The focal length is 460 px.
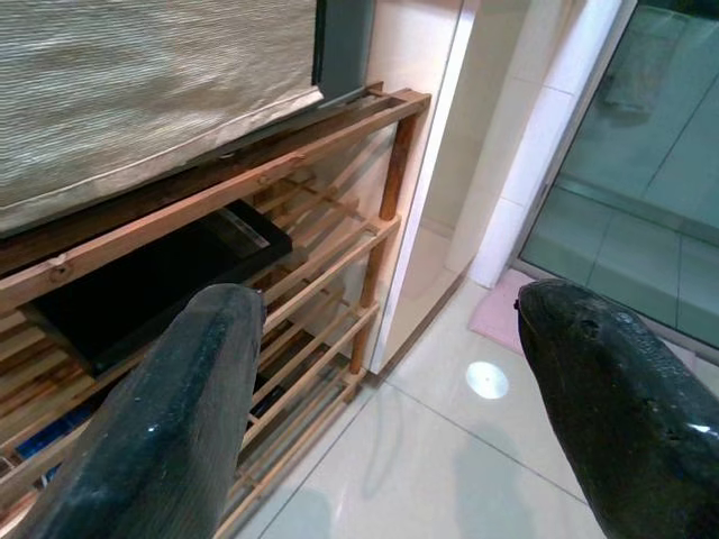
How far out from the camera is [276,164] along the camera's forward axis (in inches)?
15.36

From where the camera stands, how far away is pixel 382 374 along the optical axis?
3.446ft

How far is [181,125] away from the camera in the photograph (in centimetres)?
30.4

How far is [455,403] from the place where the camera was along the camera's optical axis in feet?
3.32

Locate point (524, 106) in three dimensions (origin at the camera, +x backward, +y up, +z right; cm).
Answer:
(-95.1, 32.7, 34.8)

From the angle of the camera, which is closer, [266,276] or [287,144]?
[287,144]

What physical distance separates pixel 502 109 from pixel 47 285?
2.507ft

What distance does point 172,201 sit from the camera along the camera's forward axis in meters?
0.32

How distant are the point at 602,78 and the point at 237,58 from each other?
1104 mm

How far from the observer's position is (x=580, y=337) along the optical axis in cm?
7.5

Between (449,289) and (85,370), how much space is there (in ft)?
3.13

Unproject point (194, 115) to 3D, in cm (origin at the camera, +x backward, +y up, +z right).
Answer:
(-31.0, 10.0, -11.0)

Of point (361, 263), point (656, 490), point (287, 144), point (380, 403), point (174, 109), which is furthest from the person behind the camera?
point (380, 403)

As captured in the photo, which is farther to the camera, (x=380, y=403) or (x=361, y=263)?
(x=380, y=403)

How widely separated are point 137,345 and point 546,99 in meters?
0.99

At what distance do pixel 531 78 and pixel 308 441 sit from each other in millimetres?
847

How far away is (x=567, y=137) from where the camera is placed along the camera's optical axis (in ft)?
3.77

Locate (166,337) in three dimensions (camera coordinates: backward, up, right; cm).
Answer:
(-7.2, -1.2, -3.0)

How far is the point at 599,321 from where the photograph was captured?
0.07m

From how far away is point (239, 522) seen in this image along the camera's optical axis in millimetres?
796

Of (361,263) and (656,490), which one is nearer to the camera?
(656,490)

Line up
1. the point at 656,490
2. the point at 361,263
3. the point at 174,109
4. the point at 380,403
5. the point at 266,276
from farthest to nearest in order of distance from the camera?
the point at 380,403 > the point at 361,263 > the point at 266,276 > the point at 174,109 > the point at 656,490

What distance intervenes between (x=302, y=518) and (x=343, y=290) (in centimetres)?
41.6
